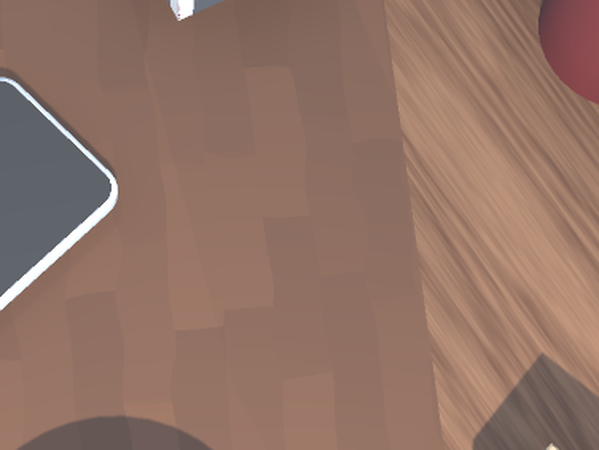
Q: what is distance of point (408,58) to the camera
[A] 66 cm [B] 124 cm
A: A
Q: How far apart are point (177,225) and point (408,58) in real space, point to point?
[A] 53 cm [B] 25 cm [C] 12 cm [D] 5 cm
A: C
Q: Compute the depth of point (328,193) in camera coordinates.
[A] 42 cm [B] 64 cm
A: B
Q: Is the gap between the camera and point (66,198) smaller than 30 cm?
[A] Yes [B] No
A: B
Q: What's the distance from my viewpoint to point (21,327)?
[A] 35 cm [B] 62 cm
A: B
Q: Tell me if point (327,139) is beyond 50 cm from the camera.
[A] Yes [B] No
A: A
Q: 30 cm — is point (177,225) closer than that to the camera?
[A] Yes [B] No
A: B
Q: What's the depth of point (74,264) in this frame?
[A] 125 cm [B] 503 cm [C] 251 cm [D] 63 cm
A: D
